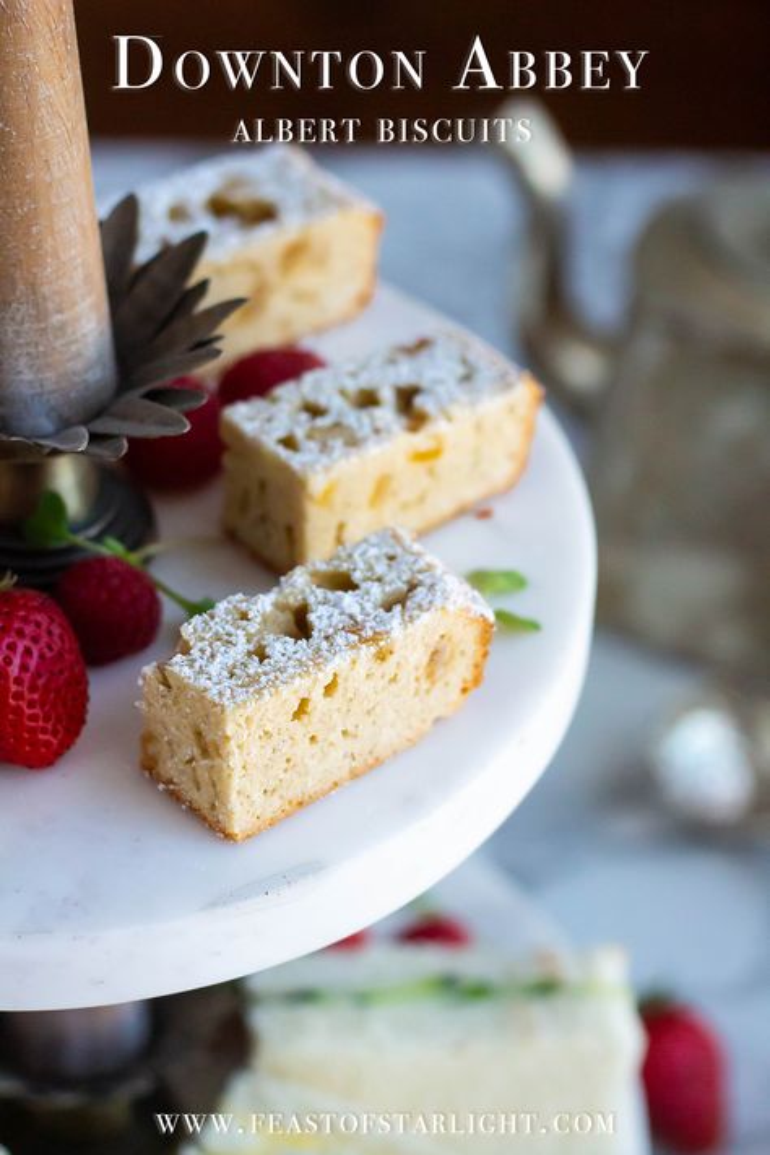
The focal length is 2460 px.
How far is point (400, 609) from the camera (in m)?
0.457
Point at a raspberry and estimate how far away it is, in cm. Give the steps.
Position in the image: (109, 608)
Opposite edges: (82, 562), (137, 652)
Size in pixels = √((137 − 82)² + (652 − 562)²) = 105 px
Actual size ≈ 2.0 cm
Depth = focal length × actual size / size in pixels = 2460 × 2.0 / 105 = 46.9 cm
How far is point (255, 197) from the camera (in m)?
0.557
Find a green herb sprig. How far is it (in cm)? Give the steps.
Position in the image: (60, 535)
Opposite edges: (33, 512), (210, 608)
Size in pixels = √((210 − 33)² + (608 − 512)²) = 201 px
Actual size ≈ 3.9 cm
Depth = focal length × actual size / size in pixels = 2460 × 3.9 / 201 = 47.7 cm
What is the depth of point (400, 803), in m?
0.452
